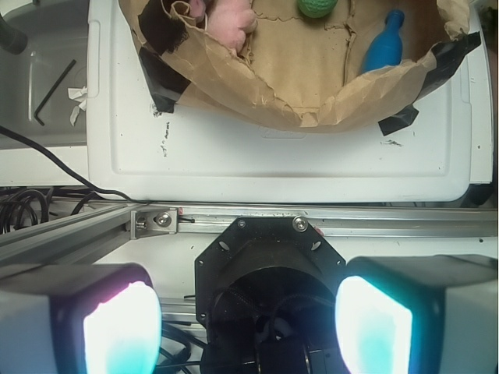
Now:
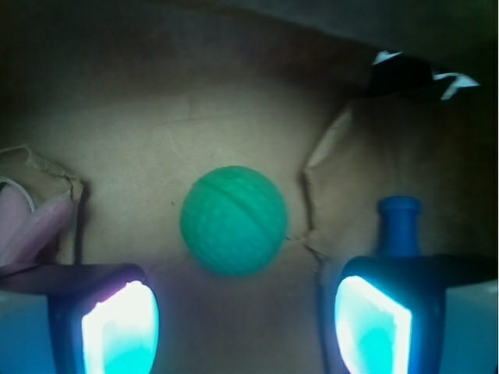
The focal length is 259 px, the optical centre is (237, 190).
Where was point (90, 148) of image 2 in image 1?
out of view
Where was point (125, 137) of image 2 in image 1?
out of view
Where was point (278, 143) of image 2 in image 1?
out of view
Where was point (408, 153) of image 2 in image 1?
out of view
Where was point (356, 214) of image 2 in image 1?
[373, 19]
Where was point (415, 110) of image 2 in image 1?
out of view
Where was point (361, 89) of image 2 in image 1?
out of view
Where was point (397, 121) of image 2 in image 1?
out of view
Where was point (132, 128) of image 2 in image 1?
out of view
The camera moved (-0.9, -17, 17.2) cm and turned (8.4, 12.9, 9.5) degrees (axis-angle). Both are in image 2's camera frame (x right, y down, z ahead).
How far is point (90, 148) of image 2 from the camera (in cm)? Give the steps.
Match in image 1: out of view, so can't triangulate
Depth ≈ 11.2 cm
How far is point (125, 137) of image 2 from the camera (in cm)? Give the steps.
Match in image 1: out of view, so can't triangulate
Depth ≈ 11.5 cm
